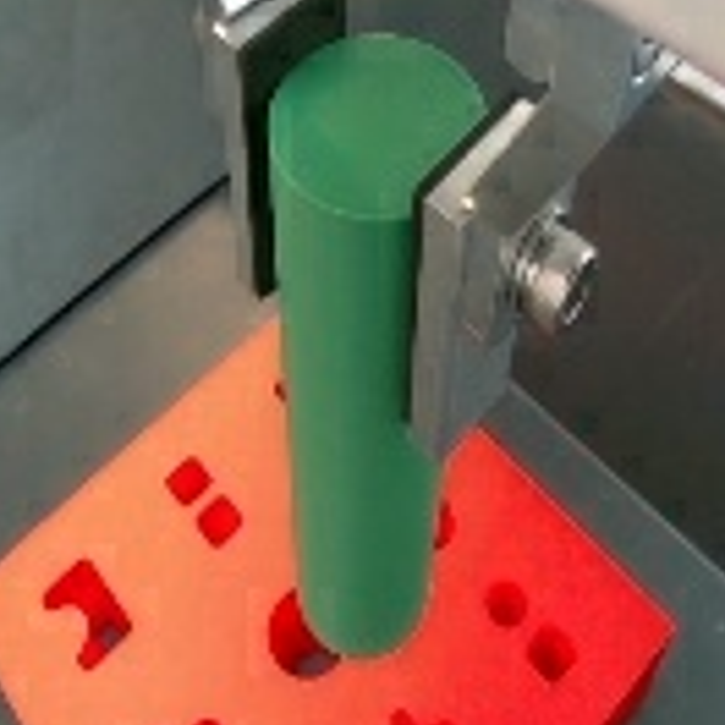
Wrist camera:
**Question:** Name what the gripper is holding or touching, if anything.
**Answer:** A green cylindrical peg.

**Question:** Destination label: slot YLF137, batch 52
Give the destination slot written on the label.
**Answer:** YLF137

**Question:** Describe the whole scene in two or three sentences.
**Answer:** A green cylinder is held upright between two metal gripper jaws with dark inner pads. Below it is a red-orange block with round, square and irregularly shaped holes, and the lower end of the cylinder is near one of the round holes. The surroundings are grey and dark surfaces.

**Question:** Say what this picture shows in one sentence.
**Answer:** A metal gripper holds a green cylindrical peg upright over a red-orange block with several holes in it.

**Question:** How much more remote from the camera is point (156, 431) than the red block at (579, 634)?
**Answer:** 2.4 inches more distance.

